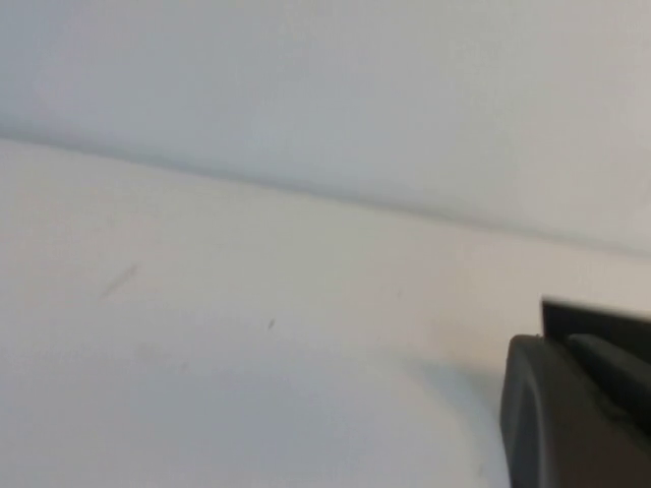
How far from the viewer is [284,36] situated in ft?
1.853

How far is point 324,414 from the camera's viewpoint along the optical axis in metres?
0.355

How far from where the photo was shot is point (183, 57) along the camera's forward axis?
0.587 meters

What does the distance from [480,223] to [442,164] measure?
78 millimetres

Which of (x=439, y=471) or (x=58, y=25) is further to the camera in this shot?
(x=58, y=25)

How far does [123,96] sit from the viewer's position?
0.614 metres

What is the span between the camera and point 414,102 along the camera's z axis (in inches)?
22.89

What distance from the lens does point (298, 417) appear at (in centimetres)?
35.1

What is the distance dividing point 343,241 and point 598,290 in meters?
0.224

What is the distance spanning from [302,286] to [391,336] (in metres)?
0.083

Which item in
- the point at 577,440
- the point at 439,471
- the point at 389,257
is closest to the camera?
the point at 577,440

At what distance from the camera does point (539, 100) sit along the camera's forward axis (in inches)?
22.37

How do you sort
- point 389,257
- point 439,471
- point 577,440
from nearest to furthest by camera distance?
point 577,440 < point 439,471 < point 389,257

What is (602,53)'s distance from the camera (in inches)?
21.36

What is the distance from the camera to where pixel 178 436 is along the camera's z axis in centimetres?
32.9

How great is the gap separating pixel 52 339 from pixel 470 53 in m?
0.416

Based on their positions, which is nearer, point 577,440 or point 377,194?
point 577,440

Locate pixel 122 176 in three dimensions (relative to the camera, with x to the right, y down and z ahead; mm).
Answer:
(-200, -76, 621)

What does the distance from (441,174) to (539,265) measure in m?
0.132

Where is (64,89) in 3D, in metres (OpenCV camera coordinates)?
(-0.255, -0.162, 0.616)

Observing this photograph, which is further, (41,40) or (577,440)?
(41,40)

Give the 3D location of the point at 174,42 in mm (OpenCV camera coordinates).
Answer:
(-138, -197, 581)

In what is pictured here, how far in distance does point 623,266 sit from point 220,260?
37.6 centimetres
